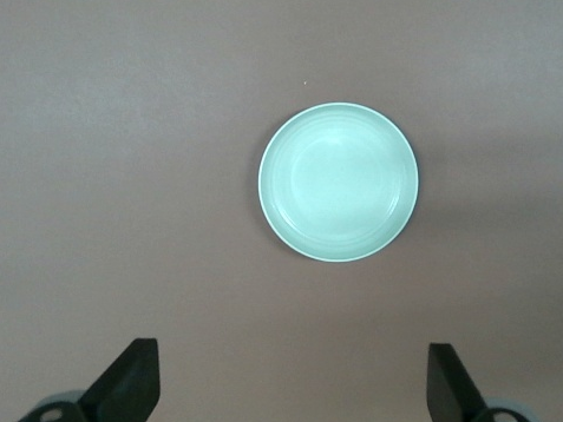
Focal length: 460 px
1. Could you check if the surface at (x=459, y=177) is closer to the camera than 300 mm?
No
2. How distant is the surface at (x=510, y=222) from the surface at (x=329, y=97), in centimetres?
26.3 cm
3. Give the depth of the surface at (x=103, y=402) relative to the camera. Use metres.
0.114 m
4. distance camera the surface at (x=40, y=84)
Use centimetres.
54.4 cm
